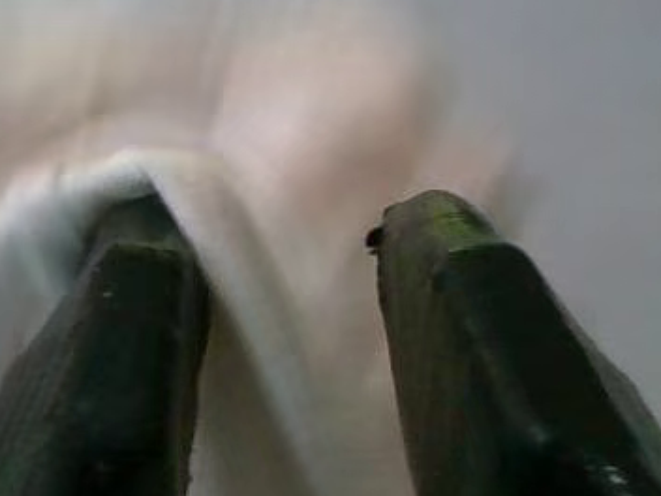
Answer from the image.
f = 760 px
depth reading for pixel column 489, row 284: 7 centimetres
distance from camera to pixel column 4, row 279: 8 centimetres
spatial distance pixel column 397, row 329 to pixel column 130, row 271: 3 centimetres
depth at pixel column 130, row 271: 7 centimetres
pixel column 504, row 324 observed depth: 7 centimetres
depth of pixel column 154, row 393: 6 centimetres
pixel column 489, row 284 / pixel column 215, row 288 distance: 3 centimetres
